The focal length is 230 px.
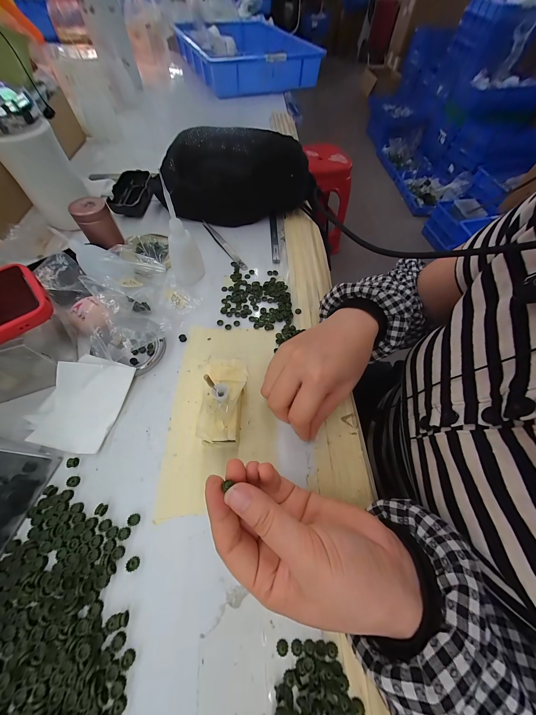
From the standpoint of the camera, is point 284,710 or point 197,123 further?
point 197,123

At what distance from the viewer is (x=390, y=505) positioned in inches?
6.96

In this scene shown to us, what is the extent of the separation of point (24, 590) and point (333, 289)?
1.209 ft

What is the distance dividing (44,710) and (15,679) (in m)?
0.027

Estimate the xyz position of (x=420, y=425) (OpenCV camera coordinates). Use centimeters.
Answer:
(14.7, 6.6, 22.2)

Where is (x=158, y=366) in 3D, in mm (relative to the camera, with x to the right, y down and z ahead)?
(-126, 10, 263)

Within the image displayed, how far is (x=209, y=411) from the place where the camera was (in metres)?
0.210

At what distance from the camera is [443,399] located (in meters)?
0.205

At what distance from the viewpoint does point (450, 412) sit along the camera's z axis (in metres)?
0.195

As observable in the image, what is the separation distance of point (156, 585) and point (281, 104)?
1.240 meters

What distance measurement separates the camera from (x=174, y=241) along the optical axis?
0.906 ft

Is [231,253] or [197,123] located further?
[197,123]

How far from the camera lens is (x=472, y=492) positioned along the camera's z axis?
166mm

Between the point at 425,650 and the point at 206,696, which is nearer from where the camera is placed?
the point at 425,650

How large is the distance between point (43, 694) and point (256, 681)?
13.6cm

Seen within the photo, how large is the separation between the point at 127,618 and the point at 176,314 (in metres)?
0.275

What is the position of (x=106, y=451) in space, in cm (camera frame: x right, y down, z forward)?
(-15.5, 9.0, 22.0)

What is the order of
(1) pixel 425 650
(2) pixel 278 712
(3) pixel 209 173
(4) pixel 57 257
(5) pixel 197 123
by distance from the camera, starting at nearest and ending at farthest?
(1) pixel 425 650 → (2) pixel 278 712 → (4) pixel 57 257 → (3) pixel 209 173 → (5) pixel 197 123

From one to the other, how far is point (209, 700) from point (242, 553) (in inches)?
4.32

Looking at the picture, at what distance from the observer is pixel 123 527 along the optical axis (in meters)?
0.191

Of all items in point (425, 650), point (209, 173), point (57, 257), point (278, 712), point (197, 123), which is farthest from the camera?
point (197, 123)

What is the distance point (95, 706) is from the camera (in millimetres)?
146

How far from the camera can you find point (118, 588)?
0.175 m
